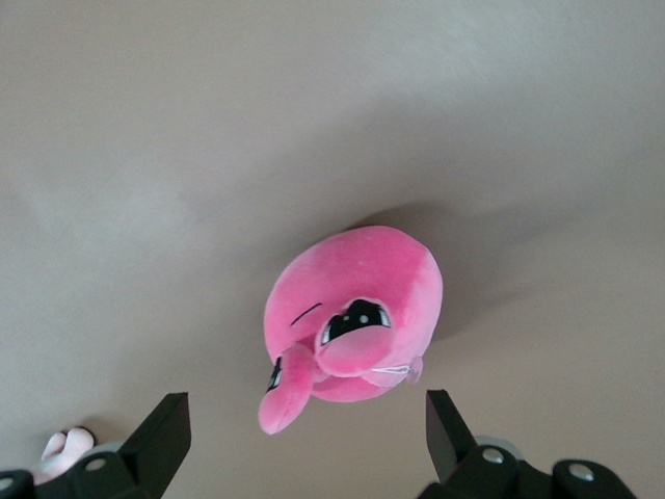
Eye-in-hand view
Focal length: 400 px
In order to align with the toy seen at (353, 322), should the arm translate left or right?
Looks like right.

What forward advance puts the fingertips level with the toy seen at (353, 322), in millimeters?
That'd be 130 mm.

